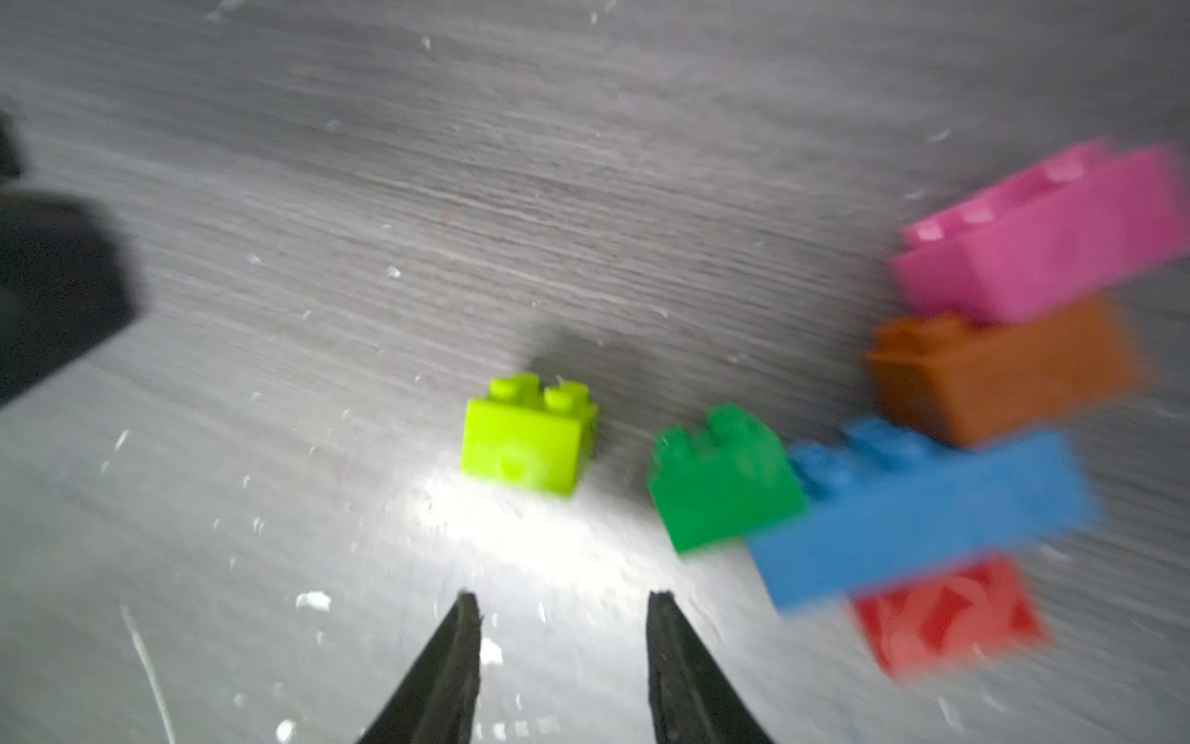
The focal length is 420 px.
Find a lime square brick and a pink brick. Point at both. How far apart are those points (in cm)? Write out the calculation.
Lime square brick: pixel (530, 429), depth ≈ 10.4 cm
Pink brick: pixel (1026, 246), depth ≈ 7.9 cm
Offset in the image plane ≈ 10.3 cm
Depth offset = 10.4 − 7.9 = 2.5 cm
Distance = √(offset in the image plane² + depth offset²) = √(10.3² + 2.5²) = 10.6 cm
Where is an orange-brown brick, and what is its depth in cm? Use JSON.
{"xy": [969, 383], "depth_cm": 8.3}
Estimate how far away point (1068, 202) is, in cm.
7.7
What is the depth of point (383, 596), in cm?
15.9
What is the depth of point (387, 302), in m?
0.148
